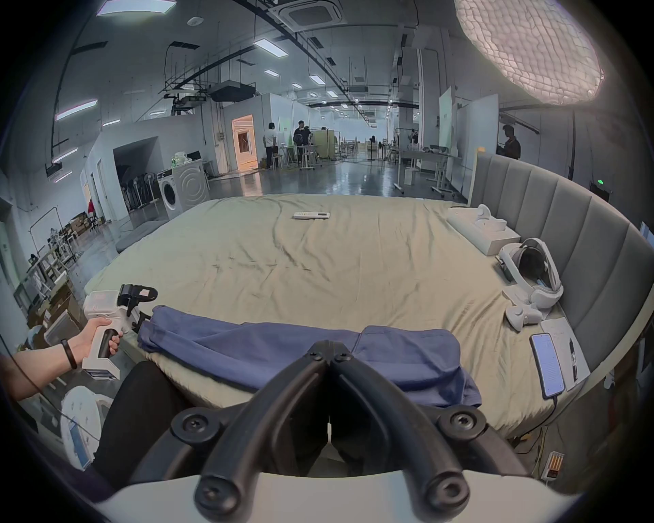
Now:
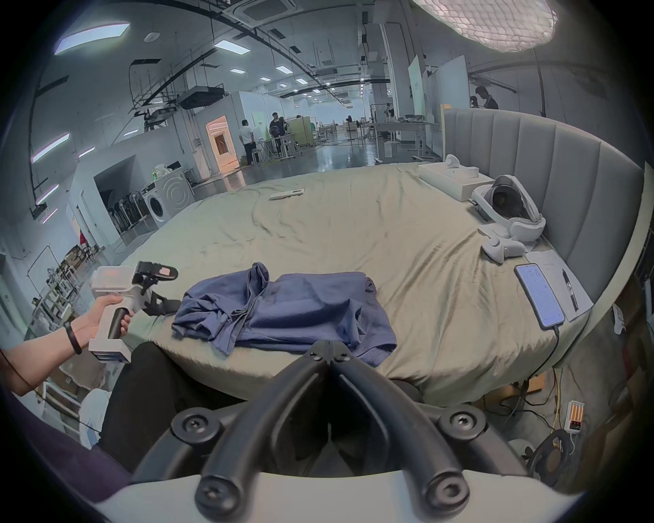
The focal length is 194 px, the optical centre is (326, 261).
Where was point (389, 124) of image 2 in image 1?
[413, 151]
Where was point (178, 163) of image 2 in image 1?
[198, 154]
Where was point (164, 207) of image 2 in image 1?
[177, 196]
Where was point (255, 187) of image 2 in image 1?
[277, 198]
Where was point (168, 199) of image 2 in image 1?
[183, 189]
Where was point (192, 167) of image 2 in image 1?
[211, 159]
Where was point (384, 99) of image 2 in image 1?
[409, 124]
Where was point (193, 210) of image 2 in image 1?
[206, 211]
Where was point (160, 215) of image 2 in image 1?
[172, 203]
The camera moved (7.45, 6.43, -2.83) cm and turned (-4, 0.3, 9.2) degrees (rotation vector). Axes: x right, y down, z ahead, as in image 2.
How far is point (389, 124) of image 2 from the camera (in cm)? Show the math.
Same point in image 1: (413, 151)
Lens distortion: too large to triangulate
Depth ~ 254.0 cm
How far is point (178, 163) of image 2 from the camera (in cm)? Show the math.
Same point in image 1: (198, 154)
Lens distortion: too large to triangulate
Depth ~ 541.5 cm
